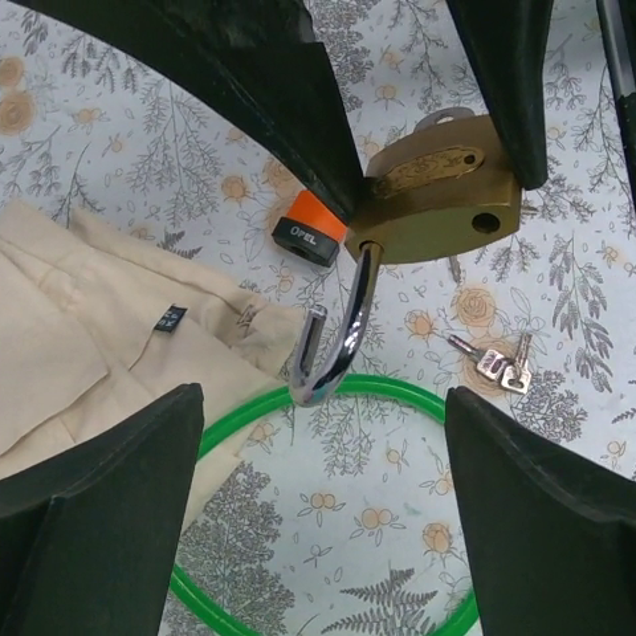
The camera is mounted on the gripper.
the beige cloth located at (x=20, y=358) distance (gripper tips): 29.5 cm.
